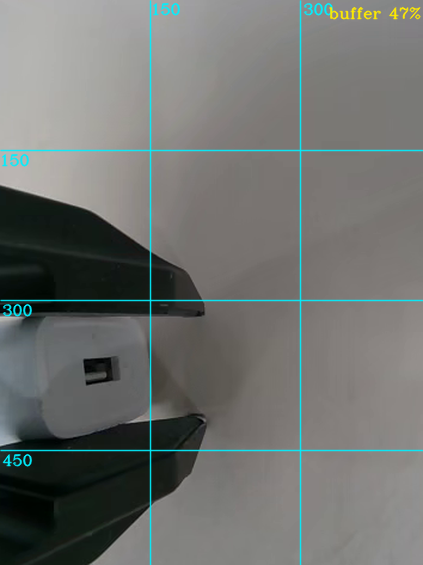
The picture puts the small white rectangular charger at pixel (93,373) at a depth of 8 centimeters.
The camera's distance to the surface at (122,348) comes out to 9 centimeters.
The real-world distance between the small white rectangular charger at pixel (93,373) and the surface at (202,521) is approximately 5 centimeters.
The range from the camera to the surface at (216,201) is 12 centimeters.
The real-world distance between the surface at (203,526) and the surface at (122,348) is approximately 5 centimeters.
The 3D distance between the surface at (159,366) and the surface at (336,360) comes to 4 centimeters.
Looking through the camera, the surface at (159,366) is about 11 centimeters away.
